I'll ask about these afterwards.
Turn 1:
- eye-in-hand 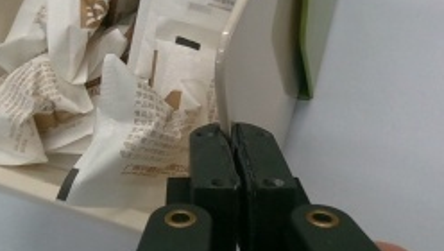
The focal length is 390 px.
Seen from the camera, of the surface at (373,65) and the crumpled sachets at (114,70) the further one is the surface at (373,65).
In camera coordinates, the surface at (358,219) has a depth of 0.170 m.
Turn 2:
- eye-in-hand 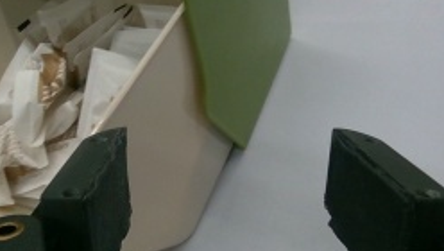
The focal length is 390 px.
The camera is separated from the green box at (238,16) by 0.207 m.
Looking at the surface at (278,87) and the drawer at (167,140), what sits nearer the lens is the drawer at (167,140).
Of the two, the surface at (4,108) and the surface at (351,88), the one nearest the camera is the surface at (4,108).
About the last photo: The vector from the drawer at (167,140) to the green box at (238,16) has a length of 0.081 m.
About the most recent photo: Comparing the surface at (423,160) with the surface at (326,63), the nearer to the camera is the surface at (423,160).
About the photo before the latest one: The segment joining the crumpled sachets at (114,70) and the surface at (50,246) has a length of 0.122 m.
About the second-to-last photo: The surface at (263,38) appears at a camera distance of 0.105 m.
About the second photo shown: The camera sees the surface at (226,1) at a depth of 0.190 m.
